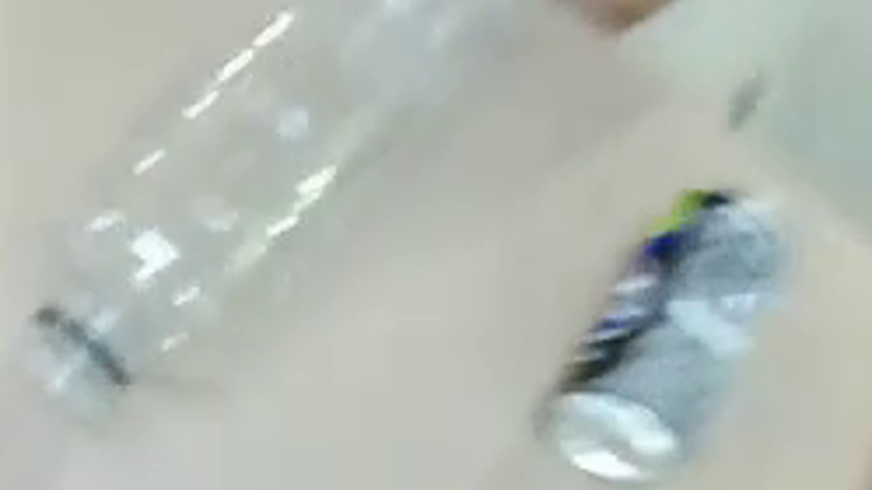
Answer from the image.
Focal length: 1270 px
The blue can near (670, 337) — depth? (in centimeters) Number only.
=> 45.9
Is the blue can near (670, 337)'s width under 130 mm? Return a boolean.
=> true
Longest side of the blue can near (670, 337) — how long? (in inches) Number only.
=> 4.9
